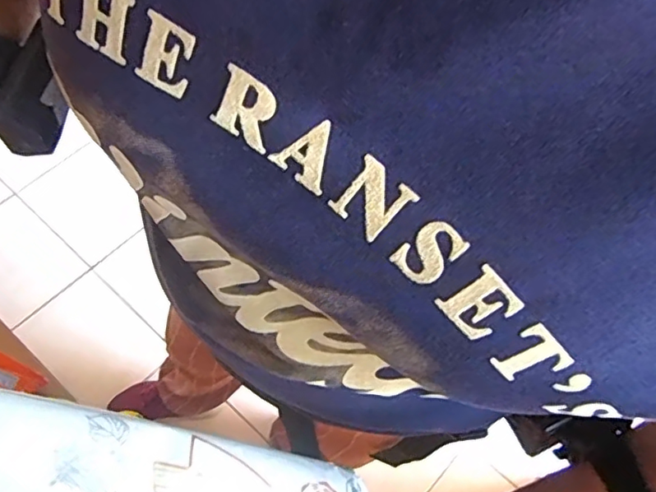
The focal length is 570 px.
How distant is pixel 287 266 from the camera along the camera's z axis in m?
0.186

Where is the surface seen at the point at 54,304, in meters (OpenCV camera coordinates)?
(-0.631, 0.134, 1.235)

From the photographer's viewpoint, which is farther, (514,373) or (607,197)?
(514,373)

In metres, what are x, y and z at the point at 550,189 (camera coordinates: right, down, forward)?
(0.056, -0.013, 0.154)

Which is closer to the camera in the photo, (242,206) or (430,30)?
(430,30)

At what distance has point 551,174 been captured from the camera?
0.503 feet

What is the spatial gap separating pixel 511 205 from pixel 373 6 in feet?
0.201

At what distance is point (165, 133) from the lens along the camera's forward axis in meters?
0.181

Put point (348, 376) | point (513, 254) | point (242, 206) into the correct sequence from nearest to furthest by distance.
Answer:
point (513, 254) < point (242, 206) < point (348, 376)

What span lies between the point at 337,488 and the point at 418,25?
0.231 meters

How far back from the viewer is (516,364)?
0.574 ft

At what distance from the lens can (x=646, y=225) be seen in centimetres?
15.0

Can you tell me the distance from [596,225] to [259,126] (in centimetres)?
9.4

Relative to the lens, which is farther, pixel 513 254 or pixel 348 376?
pixel 348 376

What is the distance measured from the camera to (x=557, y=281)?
0.162 meters

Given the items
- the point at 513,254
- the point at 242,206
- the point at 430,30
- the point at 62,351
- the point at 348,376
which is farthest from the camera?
the point at 62,351

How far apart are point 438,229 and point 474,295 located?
0.073 ft

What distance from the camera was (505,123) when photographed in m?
0.153

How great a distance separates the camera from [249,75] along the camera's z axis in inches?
6.35

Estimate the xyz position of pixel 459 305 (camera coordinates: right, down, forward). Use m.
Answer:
(0.038, 0.018, 0.171)

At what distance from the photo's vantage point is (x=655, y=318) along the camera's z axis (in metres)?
0.162

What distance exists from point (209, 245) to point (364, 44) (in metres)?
0.111

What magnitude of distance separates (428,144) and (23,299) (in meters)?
1.275
